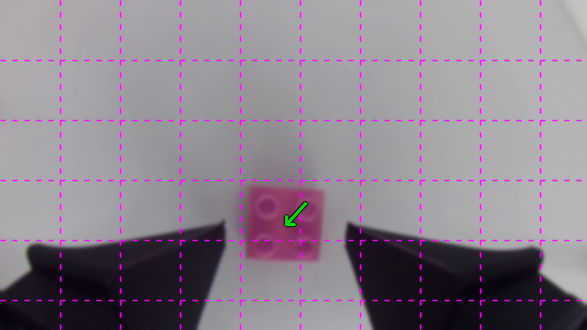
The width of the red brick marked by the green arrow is 0.030 metres.
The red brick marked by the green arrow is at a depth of 0.103 metres.
